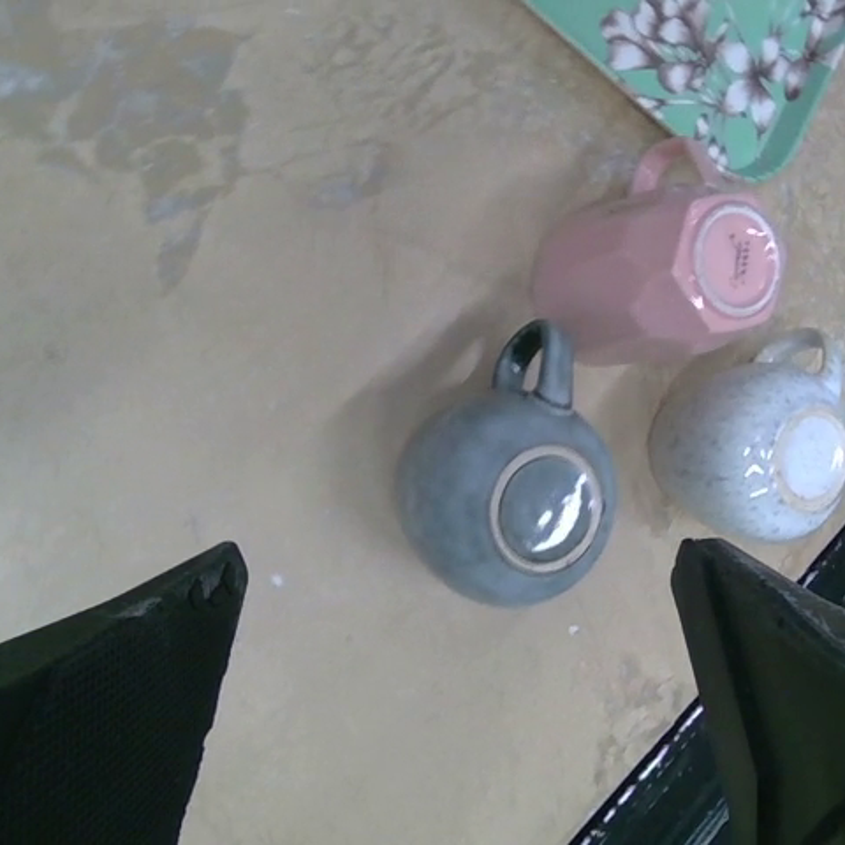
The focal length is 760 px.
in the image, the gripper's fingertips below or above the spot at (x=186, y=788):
Above.
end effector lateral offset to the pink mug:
Right by 68 mm.
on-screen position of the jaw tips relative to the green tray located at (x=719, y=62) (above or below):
Below.
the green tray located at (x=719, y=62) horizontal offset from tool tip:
Right by 128 mm.
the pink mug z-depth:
313 mm.
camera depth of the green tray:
440 mm.
